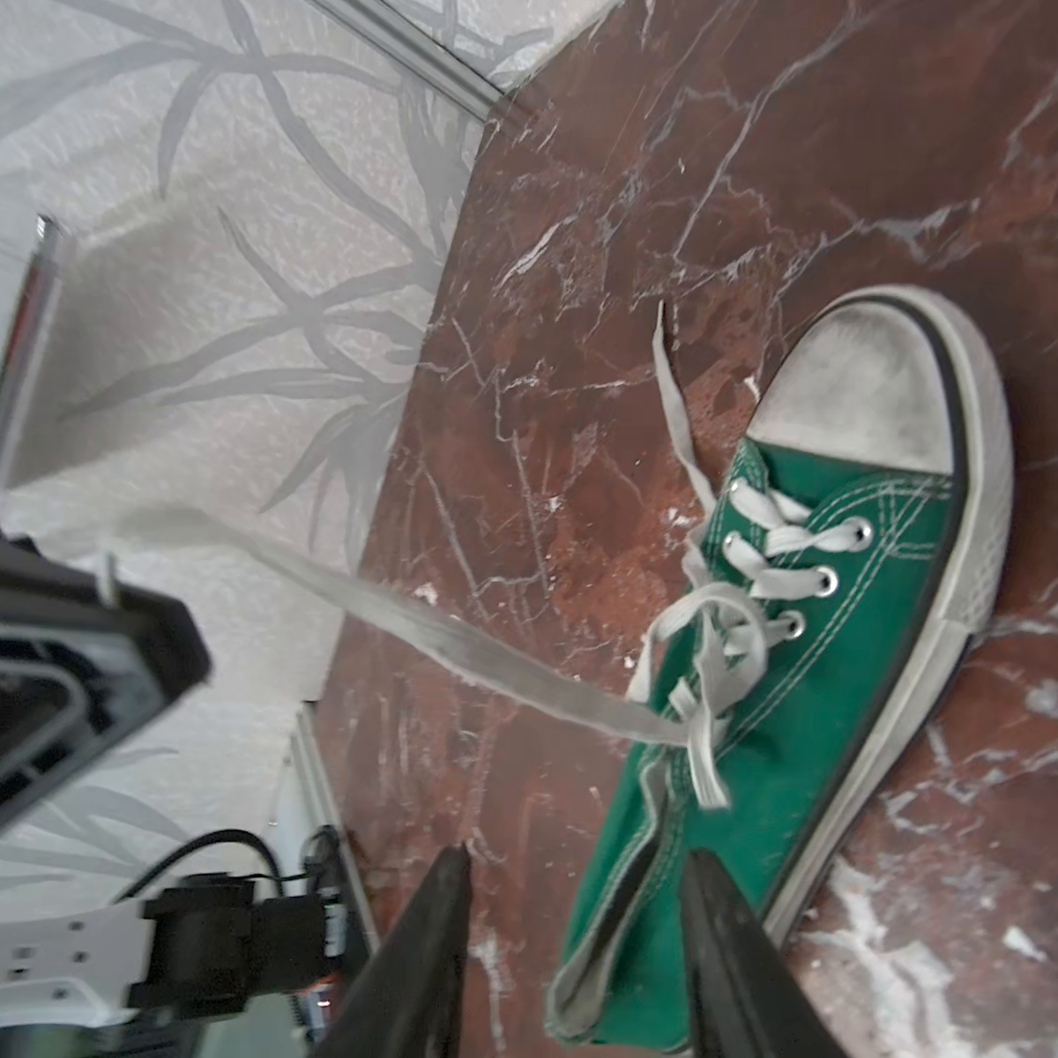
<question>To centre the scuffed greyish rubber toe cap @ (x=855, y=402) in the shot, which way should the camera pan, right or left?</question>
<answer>Right.</answer>
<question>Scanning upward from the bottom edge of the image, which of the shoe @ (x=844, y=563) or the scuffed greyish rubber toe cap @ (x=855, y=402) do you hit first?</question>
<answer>The shoe.</answer>
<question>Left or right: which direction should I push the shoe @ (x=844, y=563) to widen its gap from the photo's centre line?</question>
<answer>Right.</answer>
